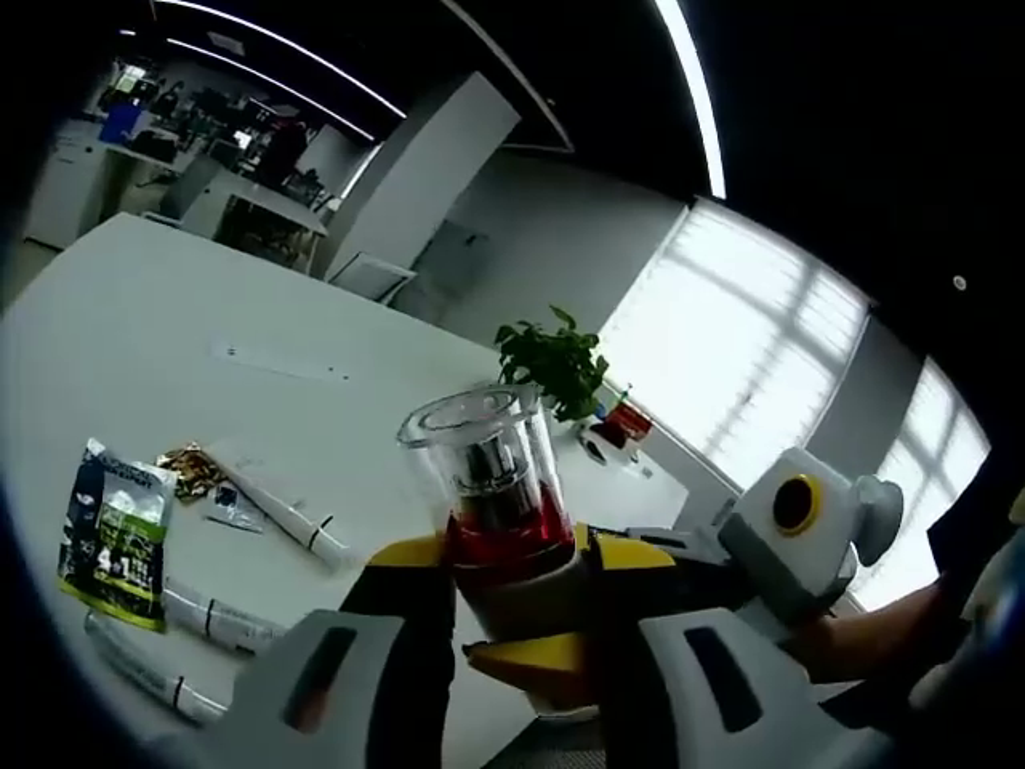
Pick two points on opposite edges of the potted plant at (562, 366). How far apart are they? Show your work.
Actual size ≈ 34.4 cm
Edges: (507, 325), (595, 390)
Size in the image = √((595 - 507)² + (390 - 325)²) = 109 px
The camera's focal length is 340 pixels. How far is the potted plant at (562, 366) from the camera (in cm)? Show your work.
Depth = focal length × actual size / size in the image = 340 × 34.4 / 109 = 107.3 cm
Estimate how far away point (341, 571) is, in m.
0.255
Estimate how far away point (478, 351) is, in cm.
147.8
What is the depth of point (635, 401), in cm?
245.5
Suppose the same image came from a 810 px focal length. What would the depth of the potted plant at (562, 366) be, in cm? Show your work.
Depth = focal length × actual size / size in the image = 810 × 34.4 / 109 = 255.6 cm
